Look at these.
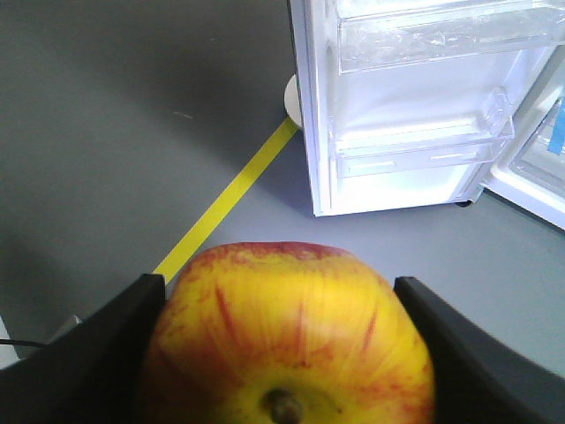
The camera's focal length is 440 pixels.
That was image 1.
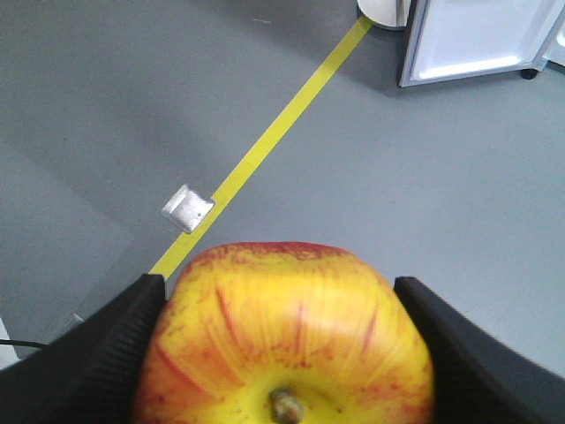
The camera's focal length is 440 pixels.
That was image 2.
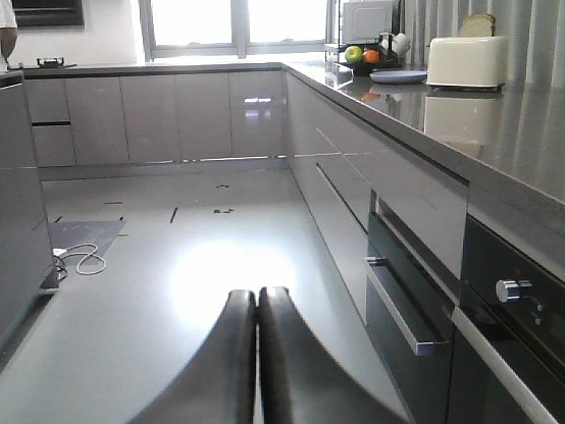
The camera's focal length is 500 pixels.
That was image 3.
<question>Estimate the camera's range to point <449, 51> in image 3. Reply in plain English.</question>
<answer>Roughly 1.575 metres.</answer>
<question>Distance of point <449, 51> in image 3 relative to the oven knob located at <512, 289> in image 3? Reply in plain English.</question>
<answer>Roughly 1.070 metres.</answer>
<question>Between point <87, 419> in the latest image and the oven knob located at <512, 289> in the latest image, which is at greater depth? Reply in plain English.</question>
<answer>point <87, 419> in the latest image</answer>
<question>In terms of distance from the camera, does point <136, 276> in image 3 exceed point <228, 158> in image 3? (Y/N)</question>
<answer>N</answer>
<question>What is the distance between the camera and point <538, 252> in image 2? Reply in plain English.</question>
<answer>1.051 metres from the camera.</answer>
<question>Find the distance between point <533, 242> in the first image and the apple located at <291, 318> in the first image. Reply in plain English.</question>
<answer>About 1.149 metres, straight-line.</answer>
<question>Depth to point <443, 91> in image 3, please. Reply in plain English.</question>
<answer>Depth: 1.602 metres.</answer>
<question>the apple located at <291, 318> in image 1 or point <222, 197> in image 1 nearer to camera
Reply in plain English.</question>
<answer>That would be the apple located at <291, 318> in image 1.</answer>
